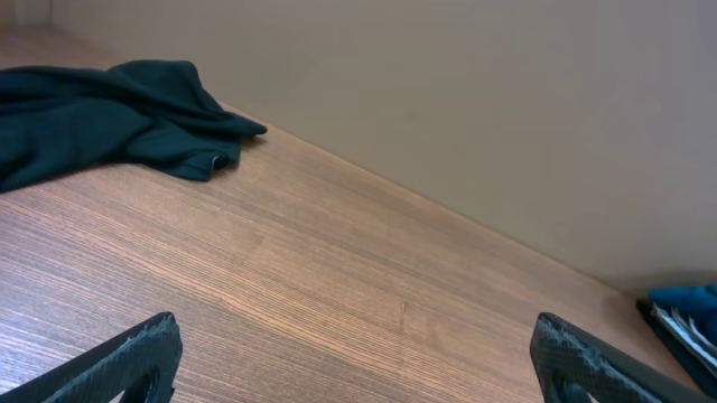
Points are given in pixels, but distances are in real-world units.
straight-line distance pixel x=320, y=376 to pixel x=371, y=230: 9.0 inches
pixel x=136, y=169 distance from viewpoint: 14.7 inches
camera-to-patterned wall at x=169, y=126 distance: No patterned wall visible
